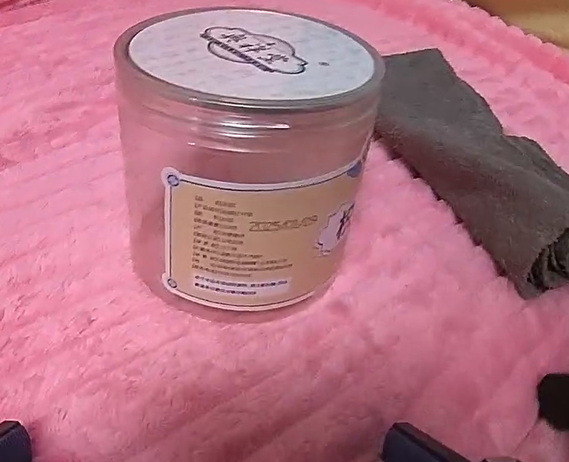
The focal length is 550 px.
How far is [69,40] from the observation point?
38.6 cm

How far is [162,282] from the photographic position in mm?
191

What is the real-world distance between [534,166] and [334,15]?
0.288 meters

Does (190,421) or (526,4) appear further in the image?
(526,4)

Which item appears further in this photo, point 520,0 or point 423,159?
point 520,0

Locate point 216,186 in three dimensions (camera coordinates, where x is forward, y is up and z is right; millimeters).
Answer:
(158, 13, -19)

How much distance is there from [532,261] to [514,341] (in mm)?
31

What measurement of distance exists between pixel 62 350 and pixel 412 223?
0.155 m

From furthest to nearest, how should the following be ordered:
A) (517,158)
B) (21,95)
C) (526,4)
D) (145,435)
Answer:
(526,4) → (21,95) → (517,158) → (145,435)

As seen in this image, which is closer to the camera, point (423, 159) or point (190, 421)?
point (190, 421)

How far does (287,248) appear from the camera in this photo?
176 mm

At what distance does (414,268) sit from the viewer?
218 mm

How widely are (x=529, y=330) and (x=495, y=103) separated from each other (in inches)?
8.09

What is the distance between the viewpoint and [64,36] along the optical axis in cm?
39.0

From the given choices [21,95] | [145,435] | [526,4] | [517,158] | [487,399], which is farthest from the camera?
[526,4]

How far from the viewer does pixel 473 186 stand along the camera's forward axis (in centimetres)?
23.0

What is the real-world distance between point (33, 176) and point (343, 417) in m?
0.185

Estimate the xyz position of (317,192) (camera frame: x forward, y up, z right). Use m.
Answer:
(0.167, 0.012, 0.010)

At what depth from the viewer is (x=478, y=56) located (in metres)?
0.430

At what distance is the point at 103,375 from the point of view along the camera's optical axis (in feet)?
0.544

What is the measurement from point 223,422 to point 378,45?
0.346 metres

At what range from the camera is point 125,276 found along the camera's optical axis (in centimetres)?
20.4

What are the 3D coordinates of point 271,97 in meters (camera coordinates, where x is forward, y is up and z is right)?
(0.147, 0.036, -0.003)
